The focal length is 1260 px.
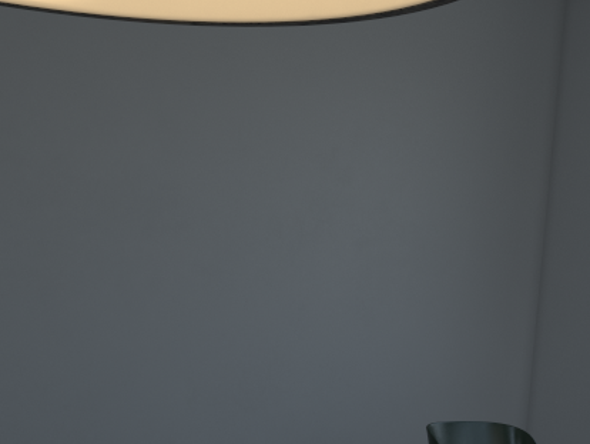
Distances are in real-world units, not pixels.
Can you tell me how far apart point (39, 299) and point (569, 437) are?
3.39 meters

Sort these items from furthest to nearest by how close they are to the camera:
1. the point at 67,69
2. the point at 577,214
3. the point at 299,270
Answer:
the point at 577,214 → the point at 299,270 → the point at 67,69

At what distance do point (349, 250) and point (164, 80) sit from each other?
150 cm

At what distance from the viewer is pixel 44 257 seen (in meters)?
6.84

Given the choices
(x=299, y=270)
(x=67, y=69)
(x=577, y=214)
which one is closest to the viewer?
(x=67, y=69)

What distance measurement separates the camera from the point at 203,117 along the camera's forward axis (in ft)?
23.8

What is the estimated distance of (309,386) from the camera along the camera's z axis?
7.53 meters

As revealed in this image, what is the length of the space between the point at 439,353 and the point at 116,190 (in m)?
2.32

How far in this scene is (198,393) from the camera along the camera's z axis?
7.21 metres

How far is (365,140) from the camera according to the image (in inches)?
304

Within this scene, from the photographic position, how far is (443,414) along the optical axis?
26.1 feet

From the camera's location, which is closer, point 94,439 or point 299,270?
point 94,439

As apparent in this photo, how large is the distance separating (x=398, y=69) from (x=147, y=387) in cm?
248

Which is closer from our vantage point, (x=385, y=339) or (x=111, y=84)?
(x=111, y=84)

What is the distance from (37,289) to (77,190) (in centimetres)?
57

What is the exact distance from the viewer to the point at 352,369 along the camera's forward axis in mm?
7659

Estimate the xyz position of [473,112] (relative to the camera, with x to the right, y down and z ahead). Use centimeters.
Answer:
(114, -69, 809)

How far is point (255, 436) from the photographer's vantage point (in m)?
7.36

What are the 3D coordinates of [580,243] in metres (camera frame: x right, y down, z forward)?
(1.82, 0.13, 7.97)

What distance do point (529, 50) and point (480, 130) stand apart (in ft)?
2.15

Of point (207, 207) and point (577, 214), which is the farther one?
point (577, 214)

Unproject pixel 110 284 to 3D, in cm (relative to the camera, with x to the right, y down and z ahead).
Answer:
(-101, 35, 700)

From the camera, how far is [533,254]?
8287 mm
